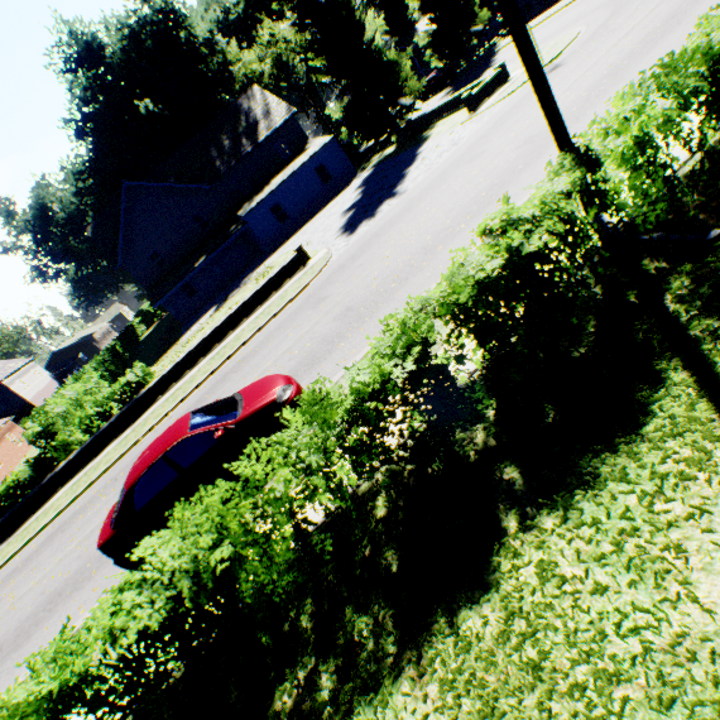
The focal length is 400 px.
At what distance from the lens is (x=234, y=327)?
64.7 feet

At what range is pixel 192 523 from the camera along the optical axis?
4.46m

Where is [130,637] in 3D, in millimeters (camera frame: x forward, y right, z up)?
(3978, -2319, -2791)

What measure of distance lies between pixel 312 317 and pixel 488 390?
353 inches

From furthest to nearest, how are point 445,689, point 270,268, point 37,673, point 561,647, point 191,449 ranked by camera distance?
point 270,268, point 191,449, point 37,673, point 445,689, point 561,647

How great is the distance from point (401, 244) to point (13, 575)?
17.5 m

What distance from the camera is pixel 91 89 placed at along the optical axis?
4508cm

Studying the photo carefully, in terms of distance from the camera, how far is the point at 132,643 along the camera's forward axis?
426 cm

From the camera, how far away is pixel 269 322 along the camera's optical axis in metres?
16.8

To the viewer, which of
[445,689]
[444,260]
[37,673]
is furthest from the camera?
[444,260]

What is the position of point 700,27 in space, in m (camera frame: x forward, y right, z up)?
(5.95, 4.83, 4.74)

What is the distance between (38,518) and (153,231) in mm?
25600

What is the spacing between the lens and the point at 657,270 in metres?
5.48

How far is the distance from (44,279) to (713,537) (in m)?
92.5

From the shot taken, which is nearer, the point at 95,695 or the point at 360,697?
the point at 360,697

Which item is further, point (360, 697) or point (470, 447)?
point (470, 447)

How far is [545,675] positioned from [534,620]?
1.20 feet

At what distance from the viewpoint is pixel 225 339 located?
63.6 feet

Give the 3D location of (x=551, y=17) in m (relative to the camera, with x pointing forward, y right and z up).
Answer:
(29.79, 13.70, 24.69)

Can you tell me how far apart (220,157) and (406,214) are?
28.2 meters

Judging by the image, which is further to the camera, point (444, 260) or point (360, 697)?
point (444, 260)

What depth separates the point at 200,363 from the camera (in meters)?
19.0

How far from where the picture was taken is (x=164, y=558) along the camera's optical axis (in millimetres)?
4454
